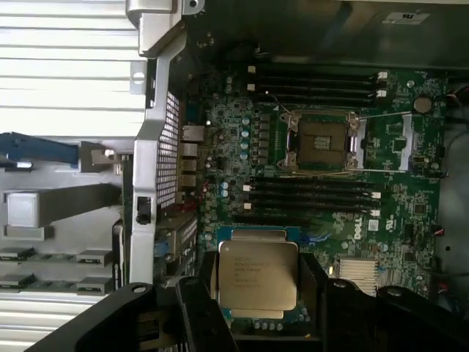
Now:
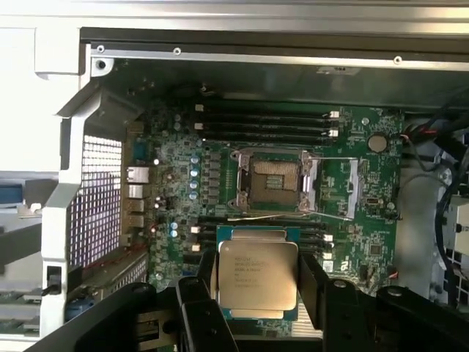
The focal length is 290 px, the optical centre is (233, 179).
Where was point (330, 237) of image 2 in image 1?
[379, 194]
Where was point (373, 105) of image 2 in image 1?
[418, 68]
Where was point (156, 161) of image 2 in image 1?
[208, 122]
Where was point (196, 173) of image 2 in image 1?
[247, 134]
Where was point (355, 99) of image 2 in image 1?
[404, 60]
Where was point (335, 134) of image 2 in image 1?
[384, 94]
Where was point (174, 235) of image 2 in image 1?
[224, 194]
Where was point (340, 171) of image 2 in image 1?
[385, 132]
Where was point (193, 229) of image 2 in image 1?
[244, 187]
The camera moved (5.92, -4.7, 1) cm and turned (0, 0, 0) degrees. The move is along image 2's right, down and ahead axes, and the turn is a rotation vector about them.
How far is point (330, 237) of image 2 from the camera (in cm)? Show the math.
In image 1: (379, 194)
Lens distortion: small
Corrected for the turn = (379, 194) rotated by (0, 0, 0) degrees = (379, 194)
Disparity in x = 379 − 330 = 49 px
Pixels from centre = 379 − 233 = 146 px
Depth = (focal length × move right − pixels from centre × move ahead) ÷ disparity = (290 × 5.92 − 146 × 1) ÷ 49 = (1716.8 − 146) ÷ 49 = 1570.8 ÷ 49 = 32.1 cm
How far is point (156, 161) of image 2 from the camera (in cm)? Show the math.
In image 1: (208, 122)
Lens distortion: small
Corrected for the turn = (208, 122) rotated by (0, 0, 0) degrees = (208, 122)
Disparity in x = 208 − 156 = 52 px
Pixels from centre = 208 − 233 = -25 px
Depth = (focal length × move right − pixels from centre × move ahead) ÷ disparity = (290 × 5.92 − (-25) × 1) ÷ 52 = (1716.8 − (-25)) ÷ 52 = 1741.8 ÷ 52 = 33.5 cm
